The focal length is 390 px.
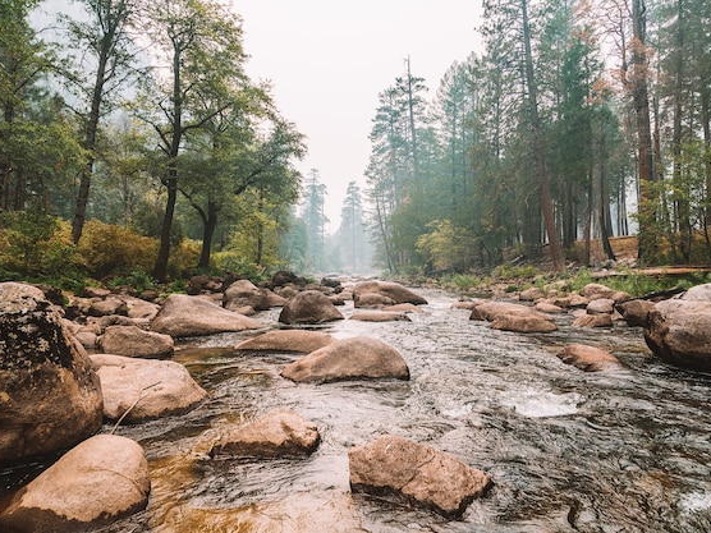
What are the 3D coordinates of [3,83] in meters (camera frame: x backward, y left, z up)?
(-9.30, 8.73, 4.53)

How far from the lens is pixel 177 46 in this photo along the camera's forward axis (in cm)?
1500

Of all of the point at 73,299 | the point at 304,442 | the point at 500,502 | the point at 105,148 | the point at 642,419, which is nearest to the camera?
the point at 500,502

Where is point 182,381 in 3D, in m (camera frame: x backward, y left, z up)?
(-4.07, 1.85, -1.23)

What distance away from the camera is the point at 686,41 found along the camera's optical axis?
71.1 ft

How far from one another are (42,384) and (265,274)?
72.8ft

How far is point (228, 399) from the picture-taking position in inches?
164

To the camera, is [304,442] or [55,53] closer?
[304,442]

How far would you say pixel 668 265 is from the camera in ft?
44.3

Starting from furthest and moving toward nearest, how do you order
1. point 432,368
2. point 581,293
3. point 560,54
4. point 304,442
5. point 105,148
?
1. point 560,54
2. point 105,148
3. point 581,293
4. point 432,368
5. point 304,442

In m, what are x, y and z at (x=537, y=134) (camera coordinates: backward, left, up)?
(-18.41, -8.50, 6.16)

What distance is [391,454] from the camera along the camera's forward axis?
2505 mm

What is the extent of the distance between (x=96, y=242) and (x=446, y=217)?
2608cm

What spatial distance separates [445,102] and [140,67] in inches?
1185

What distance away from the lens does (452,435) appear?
3315mm

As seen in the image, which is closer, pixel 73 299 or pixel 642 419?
pixel 642 419

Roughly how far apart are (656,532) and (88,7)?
20401 mm

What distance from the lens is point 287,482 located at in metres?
2.54

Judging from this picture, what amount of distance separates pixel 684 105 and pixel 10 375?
34.3 m

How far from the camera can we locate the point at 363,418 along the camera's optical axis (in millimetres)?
3667

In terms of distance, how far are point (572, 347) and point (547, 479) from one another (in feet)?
12.2

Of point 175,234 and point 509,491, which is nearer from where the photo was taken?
point 509,491

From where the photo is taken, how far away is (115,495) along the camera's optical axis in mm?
2160
